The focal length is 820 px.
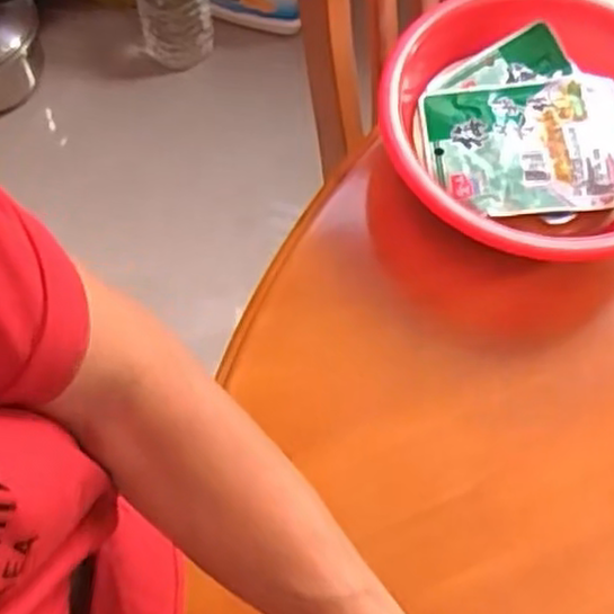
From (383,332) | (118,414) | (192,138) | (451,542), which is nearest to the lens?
(118,414)

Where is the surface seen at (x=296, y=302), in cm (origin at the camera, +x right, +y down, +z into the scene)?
(-0.7, -0.4, 59.0)

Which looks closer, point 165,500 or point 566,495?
point 165,500

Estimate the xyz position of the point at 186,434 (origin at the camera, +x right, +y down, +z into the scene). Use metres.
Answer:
(-0.049, 0.051, 0.335)

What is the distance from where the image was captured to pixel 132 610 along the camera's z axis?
16.54 inches

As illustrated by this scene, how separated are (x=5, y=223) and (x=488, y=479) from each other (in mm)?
363

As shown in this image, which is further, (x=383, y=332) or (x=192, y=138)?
(x=192, y=138)

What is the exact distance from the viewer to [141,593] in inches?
16.76

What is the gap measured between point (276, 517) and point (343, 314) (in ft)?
0.858

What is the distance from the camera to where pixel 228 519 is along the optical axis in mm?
343

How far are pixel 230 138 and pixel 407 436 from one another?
1079 mm

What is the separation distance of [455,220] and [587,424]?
0.158m

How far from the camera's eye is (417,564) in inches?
20.40

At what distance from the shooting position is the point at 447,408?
1.834 feet

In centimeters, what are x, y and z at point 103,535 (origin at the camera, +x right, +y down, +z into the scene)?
(-8.9, 9.9, 36.6)

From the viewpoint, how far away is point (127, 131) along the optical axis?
5.105 ft

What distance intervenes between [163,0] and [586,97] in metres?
1.064

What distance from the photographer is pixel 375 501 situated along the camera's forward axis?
53.2 centimetres

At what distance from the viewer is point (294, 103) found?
152.5 centimetres

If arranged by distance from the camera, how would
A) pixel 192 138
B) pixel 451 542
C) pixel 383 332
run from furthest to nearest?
pixel 192 138 > pixel 383 332 > pixel 451 542

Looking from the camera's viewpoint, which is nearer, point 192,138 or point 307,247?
point 307,247

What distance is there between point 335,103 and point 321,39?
0.058m

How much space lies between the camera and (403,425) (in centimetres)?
55.2
